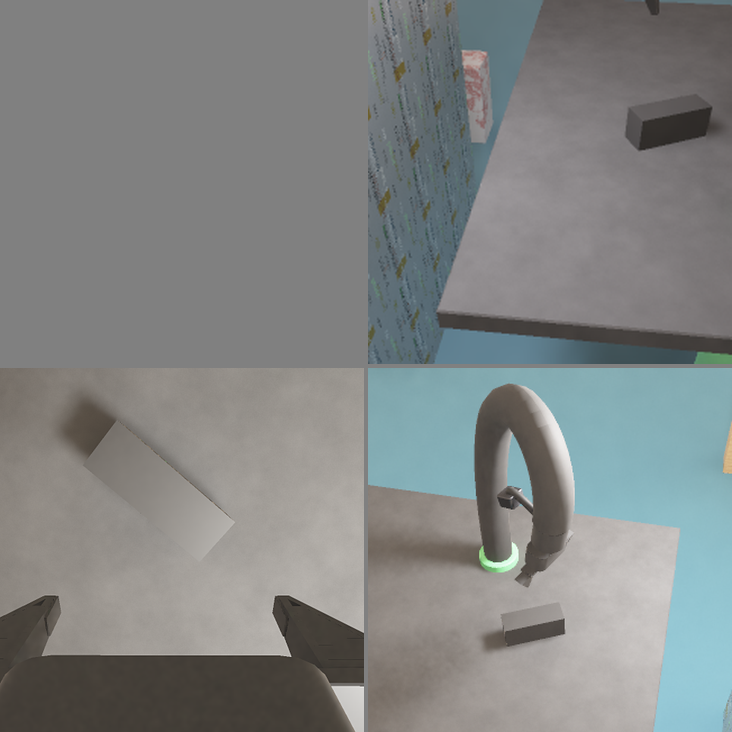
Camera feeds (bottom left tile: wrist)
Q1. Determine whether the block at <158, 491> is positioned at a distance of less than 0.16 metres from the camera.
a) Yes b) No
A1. b

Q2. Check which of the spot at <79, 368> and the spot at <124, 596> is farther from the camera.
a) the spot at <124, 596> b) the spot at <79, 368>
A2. a

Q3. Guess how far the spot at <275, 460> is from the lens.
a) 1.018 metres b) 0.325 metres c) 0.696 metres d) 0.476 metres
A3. b

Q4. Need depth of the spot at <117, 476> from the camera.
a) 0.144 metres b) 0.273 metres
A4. b

